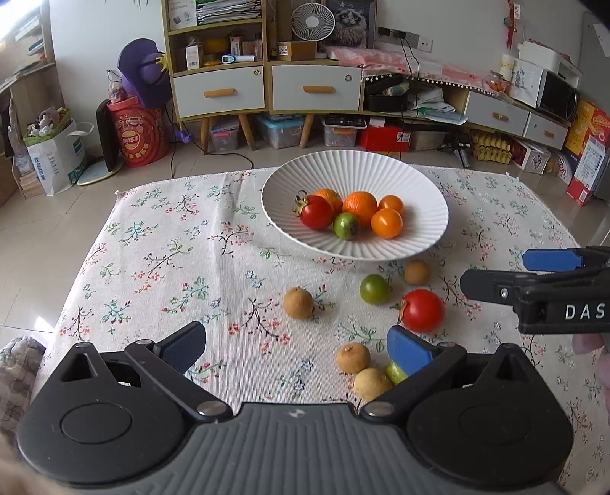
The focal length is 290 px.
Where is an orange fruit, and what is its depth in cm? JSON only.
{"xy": [386, 222], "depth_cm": 26.2}
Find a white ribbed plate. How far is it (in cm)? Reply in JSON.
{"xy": [344, 171], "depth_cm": 36.0}
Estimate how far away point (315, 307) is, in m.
0.25
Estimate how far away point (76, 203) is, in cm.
96.9
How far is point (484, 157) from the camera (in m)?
1.21
